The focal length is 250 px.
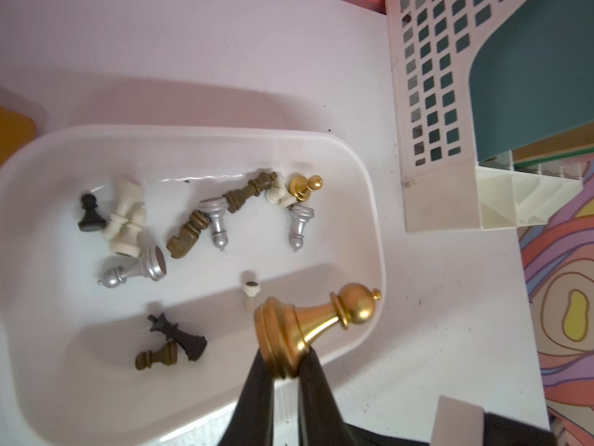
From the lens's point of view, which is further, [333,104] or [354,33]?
[354,33]

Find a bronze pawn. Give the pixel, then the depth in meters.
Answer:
[156, 357], 0.182 meters

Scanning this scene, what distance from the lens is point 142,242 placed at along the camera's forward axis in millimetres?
185

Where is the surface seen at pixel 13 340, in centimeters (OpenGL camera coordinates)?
(-13.3, -5.2, -11.0)

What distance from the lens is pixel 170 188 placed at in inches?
7.76

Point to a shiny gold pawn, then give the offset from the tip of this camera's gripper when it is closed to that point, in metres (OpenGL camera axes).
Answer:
[311,328], offset (0.010, 0.014, 0.006)

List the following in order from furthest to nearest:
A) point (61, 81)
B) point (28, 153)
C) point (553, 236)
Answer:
point (553, 236) > point (61, 81) > point (28, 153)

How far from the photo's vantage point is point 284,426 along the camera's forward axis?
0.237 metres

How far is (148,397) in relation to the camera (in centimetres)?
17.0

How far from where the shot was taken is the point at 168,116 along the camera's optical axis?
0.204 m

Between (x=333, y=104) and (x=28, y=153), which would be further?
(x=333, y=104)

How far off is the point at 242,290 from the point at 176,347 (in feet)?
0.215

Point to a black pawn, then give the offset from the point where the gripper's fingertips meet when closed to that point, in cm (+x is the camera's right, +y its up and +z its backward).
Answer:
(90, 213), offset (-13.8, 5.5, -6.8)

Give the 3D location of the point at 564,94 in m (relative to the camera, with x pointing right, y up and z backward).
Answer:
(0.224, 0.101, -0.221)

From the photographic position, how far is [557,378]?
53.5 cm

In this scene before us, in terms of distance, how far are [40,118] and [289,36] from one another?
23.8cm

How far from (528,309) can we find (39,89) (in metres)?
0.751

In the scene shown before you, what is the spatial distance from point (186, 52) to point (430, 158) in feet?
0.956

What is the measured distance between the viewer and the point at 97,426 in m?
0.129

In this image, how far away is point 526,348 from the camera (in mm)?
490

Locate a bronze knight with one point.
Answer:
(186, 236)
